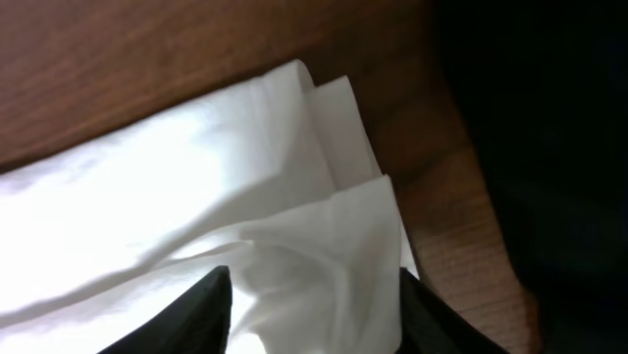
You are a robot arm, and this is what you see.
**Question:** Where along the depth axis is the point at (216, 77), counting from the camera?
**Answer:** approx. 140 mm

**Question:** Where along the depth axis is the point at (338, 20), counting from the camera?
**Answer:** approx. 128 mm

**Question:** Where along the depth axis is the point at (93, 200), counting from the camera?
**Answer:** approx. 151 mm

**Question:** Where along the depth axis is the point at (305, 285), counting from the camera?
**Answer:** approx. 129 mm

